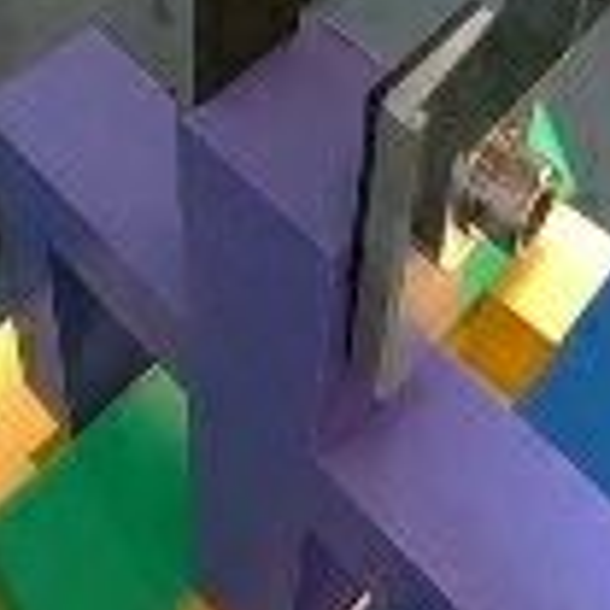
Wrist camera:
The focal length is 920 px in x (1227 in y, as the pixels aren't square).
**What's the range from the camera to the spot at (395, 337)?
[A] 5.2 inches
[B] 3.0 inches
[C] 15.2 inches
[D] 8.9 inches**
A

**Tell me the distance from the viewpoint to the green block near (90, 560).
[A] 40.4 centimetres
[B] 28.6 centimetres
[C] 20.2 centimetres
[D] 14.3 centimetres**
C

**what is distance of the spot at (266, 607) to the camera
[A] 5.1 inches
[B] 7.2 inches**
B

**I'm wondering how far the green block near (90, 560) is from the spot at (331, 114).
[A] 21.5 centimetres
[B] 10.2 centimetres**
B

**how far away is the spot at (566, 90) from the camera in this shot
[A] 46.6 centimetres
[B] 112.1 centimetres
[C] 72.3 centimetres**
A

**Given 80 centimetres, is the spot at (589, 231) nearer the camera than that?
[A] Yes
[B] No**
A

